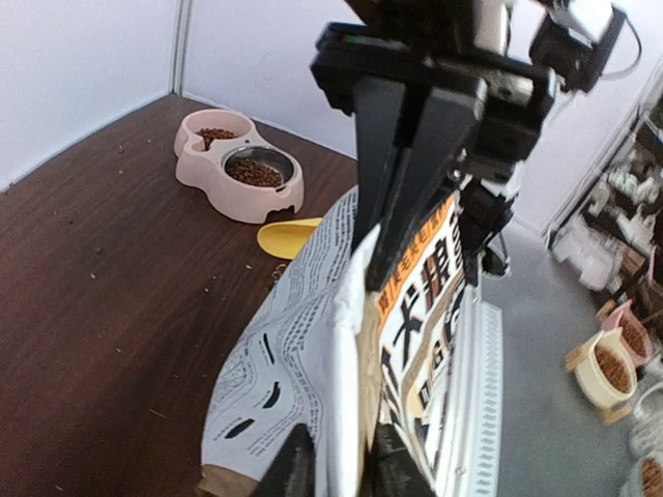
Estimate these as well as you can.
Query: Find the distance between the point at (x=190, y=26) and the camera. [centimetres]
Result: It's roughly 66.9 centimetres from the lens.
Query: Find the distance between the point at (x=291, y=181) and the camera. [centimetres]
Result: It's roughly 51.5 centimetres from the lens.
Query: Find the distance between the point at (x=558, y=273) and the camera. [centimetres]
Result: It's roughly 66.2 centimetres from the lens.
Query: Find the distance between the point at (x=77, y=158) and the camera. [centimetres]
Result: It's roughly 48.7 centimetres from the lens.
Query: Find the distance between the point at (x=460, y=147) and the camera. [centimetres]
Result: It's roughly 11.7 centimetres from the lens.
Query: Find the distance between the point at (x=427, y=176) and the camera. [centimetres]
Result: It's roughly 11.8 centimetres from the lens.
